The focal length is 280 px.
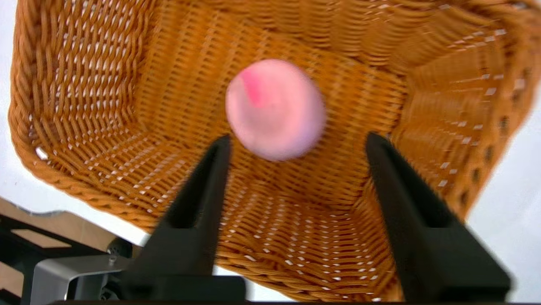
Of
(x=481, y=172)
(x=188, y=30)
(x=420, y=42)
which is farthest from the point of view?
(x=188, y=30)

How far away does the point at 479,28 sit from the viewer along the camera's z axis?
0.185 meters

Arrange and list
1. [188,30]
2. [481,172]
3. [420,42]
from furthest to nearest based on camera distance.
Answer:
1. [188,30]
2. [420,42]
3. [481,172]

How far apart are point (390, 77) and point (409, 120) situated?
0.144 ft

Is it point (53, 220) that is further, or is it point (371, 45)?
point (53, 220)

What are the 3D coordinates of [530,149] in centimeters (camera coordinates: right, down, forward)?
(25.5, -0.3, 27.8)

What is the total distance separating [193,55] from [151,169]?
11.5cm

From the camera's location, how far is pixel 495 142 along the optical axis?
171mm

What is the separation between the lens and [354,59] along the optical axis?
0.261 meters

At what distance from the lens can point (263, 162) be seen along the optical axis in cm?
27.3

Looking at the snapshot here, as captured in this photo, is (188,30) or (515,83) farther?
(188,30)

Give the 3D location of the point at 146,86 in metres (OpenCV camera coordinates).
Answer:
(-0.123, -0.066, 0.262)

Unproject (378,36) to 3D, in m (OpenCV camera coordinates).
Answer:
(0.086, -0.092, 0.222)

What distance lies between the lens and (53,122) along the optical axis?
19.8cm

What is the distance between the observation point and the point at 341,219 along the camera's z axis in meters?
0.267

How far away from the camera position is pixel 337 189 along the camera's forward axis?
0.903ft

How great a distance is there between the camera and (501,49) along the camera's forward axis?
0.182 meters

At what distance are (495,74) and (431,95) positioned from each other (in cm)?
5.4

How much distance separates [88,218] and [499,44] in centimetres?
39.8

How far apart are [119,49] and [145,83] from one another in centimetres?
3.8

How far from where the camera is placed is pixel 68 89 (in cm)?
20.5

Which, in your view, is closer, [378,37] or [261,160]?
[378,37]

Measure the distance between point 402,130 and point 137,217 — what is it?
9.33 inches
